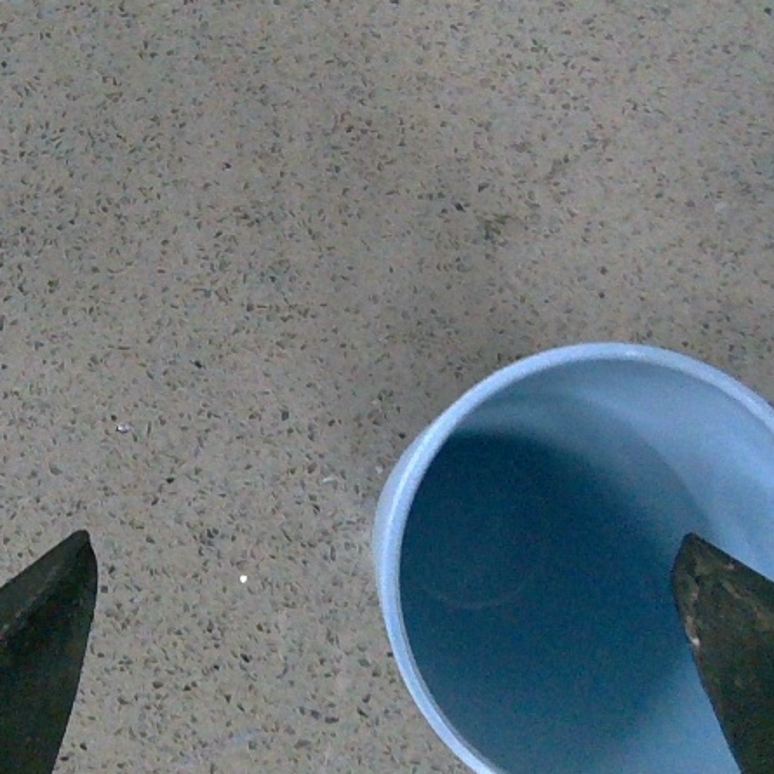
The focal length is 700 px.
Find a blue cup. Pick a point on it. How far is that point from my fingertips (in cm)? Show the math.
Where the fingertips would meet: pixel (376, 558), depth ~ 10.2 cm
Blue cup: pixel (734, 437), depth ~ 12.4 cm
Forward = object depth - fingertip depth = 12.4 - 10.2 = 2.2 cm
Right of the fingertips ~ 6.6 cm
Down from the fingertips ~ -1.7 cm
Distance = sqrt(forward**2 + right**2 + down**2) = sqrt(2.2**2 + 6.6**2 + (-1.7)**2) = 7.2 cm
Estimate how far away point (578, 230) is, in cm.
23.0
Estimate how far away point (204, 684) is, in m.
0.20
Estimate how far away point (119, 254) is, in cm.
22.6
